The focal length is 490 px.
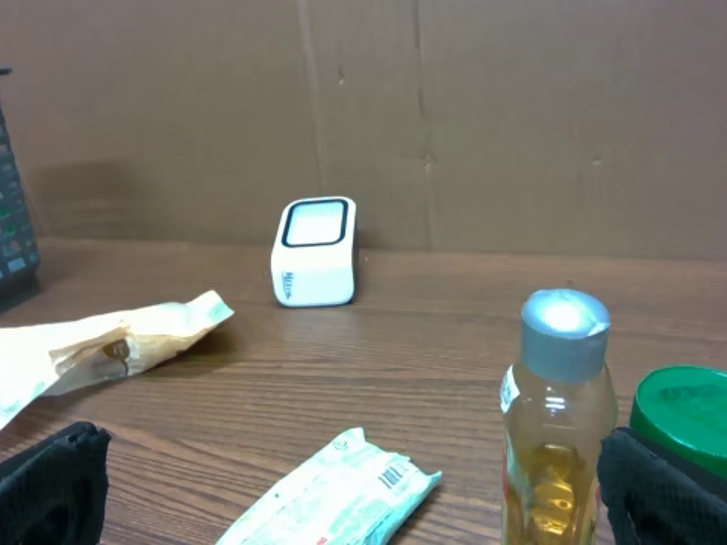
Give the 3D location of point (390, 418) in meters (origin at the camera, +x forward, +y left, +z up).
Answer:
(0.370, -0.020, -0.110)

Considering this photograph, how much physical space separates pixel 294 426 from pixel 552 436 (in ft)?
0.776

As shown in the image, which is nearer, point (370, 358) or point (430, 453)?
point (430, 453)

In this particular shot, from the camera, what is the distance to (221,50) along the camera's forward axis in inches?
25.05

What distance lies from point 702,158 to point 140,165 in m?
0.752

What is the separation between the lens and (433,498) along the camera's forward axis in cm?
30.2

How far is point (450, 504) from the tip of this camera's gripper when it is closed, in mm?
233

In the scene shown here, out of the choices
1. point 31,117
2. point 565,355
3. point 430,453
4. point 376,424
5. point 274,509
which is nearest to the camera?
point 565,355

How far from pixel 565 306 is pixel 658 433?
0.346 ft

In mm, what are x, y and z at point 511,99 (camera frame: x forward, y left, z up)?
(539, -163, 191)

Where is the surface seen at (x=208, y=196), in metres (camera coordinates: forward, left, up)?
(0.747, 0.236, 0.116)

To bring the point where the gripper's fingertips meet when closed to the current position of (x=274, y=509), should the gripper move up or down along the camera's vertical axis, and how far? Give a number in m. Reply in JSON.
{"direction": "down", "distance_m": 0.102}

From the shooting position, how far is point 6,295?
62.3 cm

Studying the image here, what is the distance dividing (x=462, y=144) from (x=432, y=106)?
0.186ft

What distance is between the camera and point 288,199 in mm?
697

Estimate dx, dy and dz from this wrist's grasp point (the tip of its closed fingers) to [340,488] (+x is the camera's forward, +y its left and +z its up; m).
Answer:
(0.193, 0.014, -0.092)

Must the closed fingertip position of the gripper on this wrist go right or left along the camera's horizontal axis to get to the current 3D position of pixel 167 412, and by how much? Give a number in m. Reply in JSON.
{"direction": "left", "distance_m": 0.162}

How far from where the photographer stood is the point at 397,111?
0.589 m

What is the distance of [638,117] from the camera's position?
50.3 centimetres

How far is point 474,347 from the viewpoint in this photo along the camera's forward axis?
442mm

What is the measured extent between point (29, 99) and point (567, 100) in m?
0.817

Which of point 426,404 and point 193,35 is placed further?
point 193,35

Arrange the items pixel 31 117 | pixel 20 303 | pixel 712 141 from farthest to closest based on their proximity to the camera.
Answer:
pixel 31 117 > pixel 20 303 > pixel 712 141

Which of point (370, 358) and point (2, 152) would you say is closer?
point (370, 358)

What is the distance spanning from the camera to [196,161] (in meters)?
0.727

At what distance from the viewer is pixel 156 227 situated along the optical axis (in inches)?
32.02

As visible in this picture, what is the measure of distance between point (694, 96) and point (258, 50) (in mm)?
493
